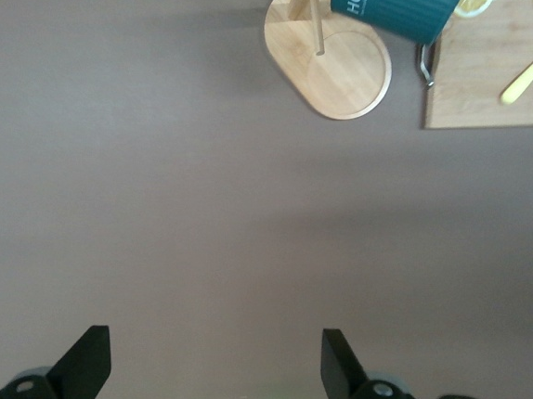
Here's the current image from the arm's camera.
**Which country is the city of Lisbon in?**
Portugal

**to point at the cup at (394, 6) how must the gripper move in left right and up down
(Unit: m)**
Right by 0.136 meters, then up by 0.218 meters.

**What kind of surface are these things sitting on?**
They are on a smooth, plain greyish surface.

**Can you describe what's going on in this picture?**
Most of the view is a plain, greyish surface with a few things along the top edge. There is a wooden piece with a rounded base, a ribbed teal container with pale lettering, and part of a wooden board with a metal handle and a yellow-handled item on it. Two black gripper fingers reach in from the bottom.

